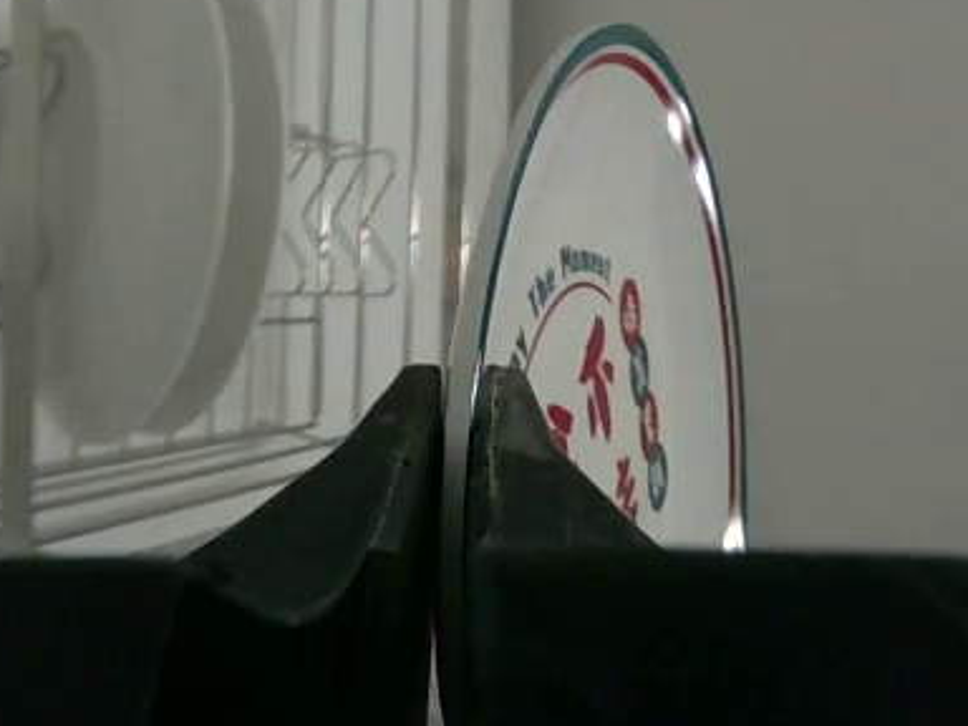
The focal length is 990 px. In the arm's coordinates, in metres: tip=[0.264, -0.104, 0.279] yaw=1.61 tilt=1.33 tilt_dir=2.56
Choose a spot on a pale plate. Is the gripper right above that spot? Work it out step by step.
Pale plate: pixel (137, 132)
Going straight down, the gripper lands: left of the image
Gap right in the image ~ 0.086 m
Gap up in the image ~ 0.060 m
Image right, in the arm's axes = (cos(yaw), sin(yaw)) = (cos(1.61), sin(1.61)) = (-0.039, 0.999)
Image up, in the arm's axes = (-sin(yaw), cos(yaw)) = (-0.999, -0.039)
Move = gap right * image right + gap up * image up = 0.086 * (-0.039, 0.999) + 0.060 * (-0.999, -0.039) = (-0.063, 0.084) m
New position = tip + move = (0.264, -0.104) + (-0.063, 0.084) = (0.201, -0.020) m
Length of the move = sqrt((-0.063)**2 + 0.084**2) = 0.105 m
Lined up (within 0.02 m)? 0.105 >= 0.02, so no
